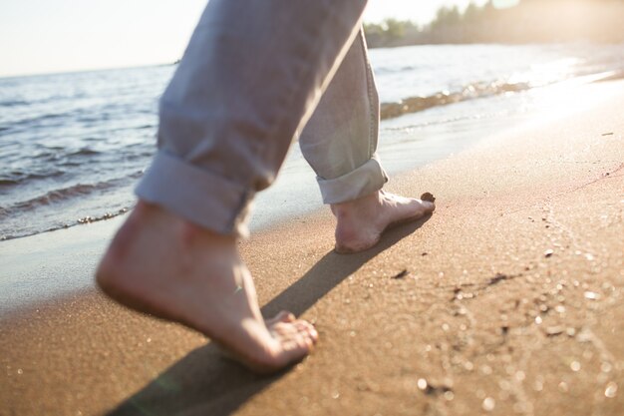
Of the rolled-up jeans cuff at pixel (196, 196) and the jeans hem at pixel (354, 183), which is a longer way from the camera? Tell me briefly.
The jeans hem, by depth.

